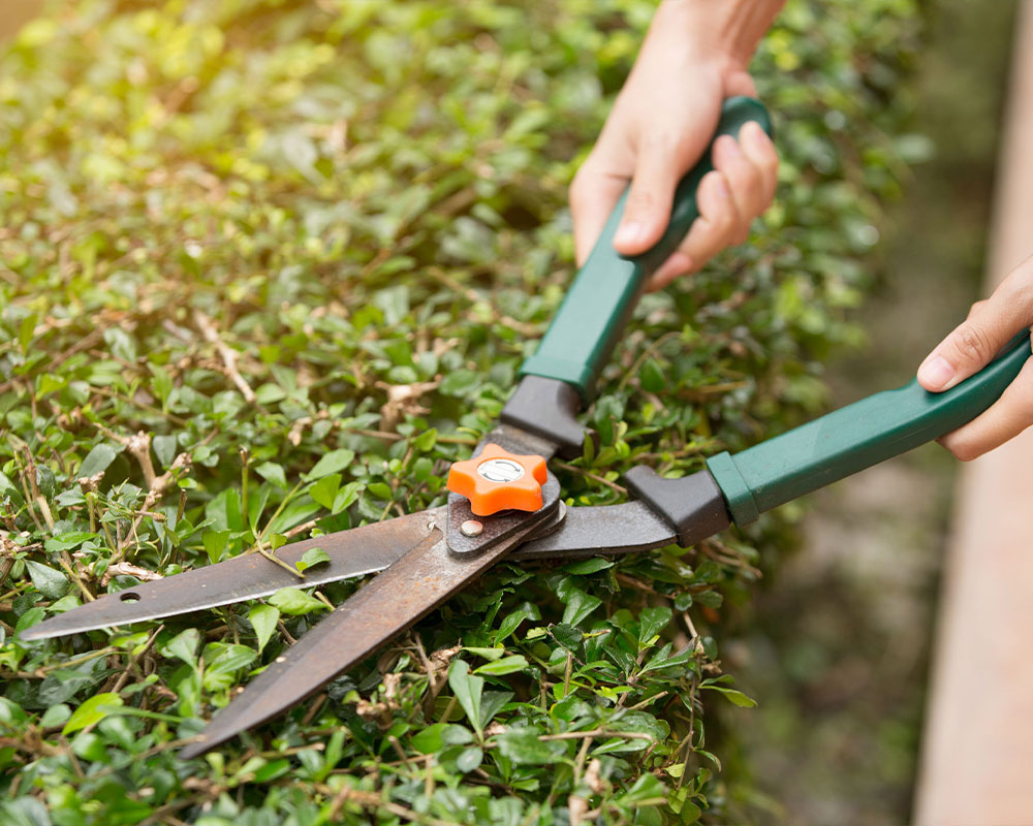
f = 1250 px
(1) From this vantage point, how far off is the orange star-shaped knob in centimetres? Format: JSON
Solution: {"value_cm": 58.3}
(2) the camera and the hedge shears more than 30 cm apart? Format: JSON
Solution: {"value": true}
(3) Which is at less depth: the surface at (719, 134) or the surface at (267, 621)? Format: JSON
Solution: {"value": "surface at (267, 621)"}
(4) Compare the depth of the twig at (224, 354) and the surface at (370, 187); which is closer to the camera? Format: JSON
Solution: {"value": "twig at (224, 354)"}
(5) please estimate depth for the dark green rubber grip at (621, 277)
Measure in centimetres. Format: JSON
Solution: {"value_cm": 69.7}
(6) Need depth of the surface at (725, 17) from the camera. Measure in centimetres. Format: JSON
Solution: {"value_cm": 76.6}
